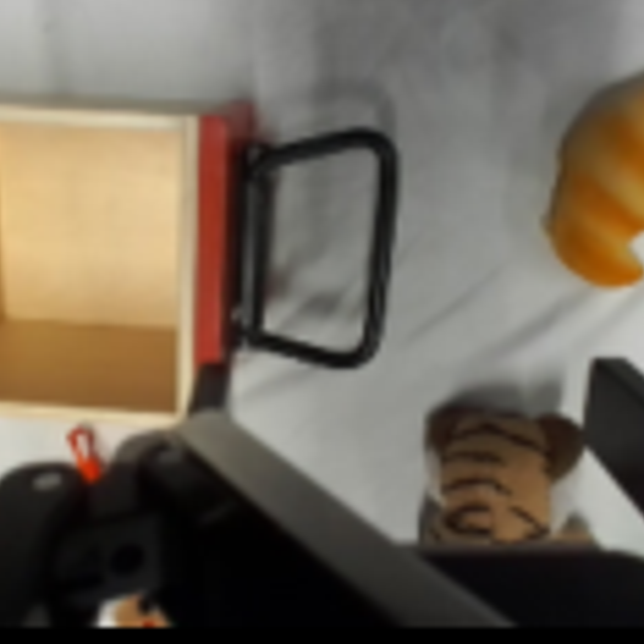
Operator: More than 7in between the camera and the drawer near 35,255?
[A] Yes
[B] No
Robot: [A]
Operator: i need the depth for pixel 162,272
[A] 12.5in
[B] 7.0in
Robot: [A]
Operator: Now find how far the drawer near 35,255 is from pixel 13,140.
[A] 2.2in
[B] 4.7in
Robot: [A]
Operator: Where along the depth axis is pixel 74,41, counting from the camera?
[A] 5.3in
[B] 23.6in
[C] 11.2in
Robot: [C]
Operator: Compute the depth of pixel 13,140 in camera coordinates.
[A] 11.7in
[B] 5.9in
Robot: [A]
